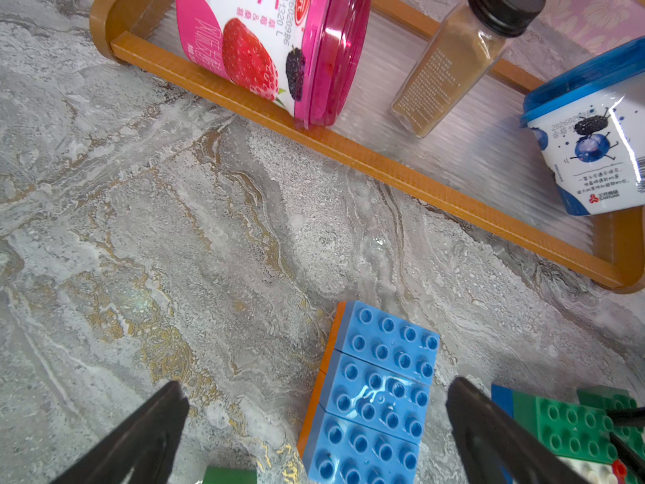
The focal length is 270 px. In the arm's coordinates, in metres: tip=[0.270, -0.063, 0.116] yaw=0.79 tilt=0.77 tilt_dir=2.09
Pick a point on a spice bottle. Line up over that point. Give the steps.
Spice bottle: pixel (475, 34)
Where the gripper would land: (280, 353)
Gap right in the picture ~ 0.099 m
Gap up in the picture ~ 0.180 m
Picture right, in the arm's axes = (cos(yaw), sin(yaw)) = (cos(0.79), sin(0.79)) = (0.704, 0.710)
Picture up, in the arm's axes = (-sin(yaw), cos(yaw)) = (-0.710, 0.704)
Move = gap right * picture right + gap up * picture up = 0.099 * (0.704, 0.710) + 0.180 * (-0.710, 0.704) = (-0.058, 0.197) m
Target = tip + move = (0.270, -0.063) + (-0.058, 0.197) = (0.212, 0.134) m
Distance to move = sqrt((-0.058)**2 + 0.197**2) = 0.205 m
Lined up before moving (within 0.02 m)? 0.205 >= 0.02, so no
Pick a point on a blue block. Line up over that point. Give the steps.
Blue block: pixel (391, 343)
Where the gripper would land: (280, 353)
Gap right in the picture ~ 0.066 m
Gap up in the picture ~ 0.009 m
Picture right, in the arm's axes = (cos(yaw), sin(yaw)) = (cos(0.79), sin(0.79)) = (0.704, 0.710)
Picture up, in the arm's axes = (-sin(yaw), cos(yaw)) = (-0.710, 0.704)
Move = gap right * picture right + gap up * picture up = 0.066 * (0.704, 0.710) + 0.009 * (-0.710, 0.704) = (0.040, 0.053) m
Target = tip + move = (0.270, -0.063) + (0.040, 0.053) = (0.310, -0.010) m
Distance to move = sqrt(0.040**2 + 0.053**2) = 0.066 m
Lined up before moving (within 0.02 m)? 0.066 >= 0.02, so no
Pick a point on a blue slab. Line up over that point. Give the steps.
Blue slab: pixel (346, 449)
Where the gripper would land: (280, 353)
Gap right in the picture ~ 0.034 m
Gap up in the picture ~ -0.044 m
Picture right, in the arm's axes = (cos(yaw), sin(yaw)) = (cos(0.79), sin(0.79)) = (0.704, 0.710)
Picture up, in the arm's axes = (-sin(yaw), cos(yaw)) = (-0.710, 0.704)
Move = gap right * picture right + gap up * picture up = 0.034 * (0.704, 0.710) + (-0.044) * (-0.710, 0.704) = (0.055, -0.007) m
Target = tip + move = (0.270, -0.063) + (0.055, -0.007) = (0.325, -0.070) m
Distance to move = sqrt(0.055**2 + (-0.007)**2) = 0.055 m
Lined up before moving (within 0.02 m)? 0.055 >= 0.02, so no
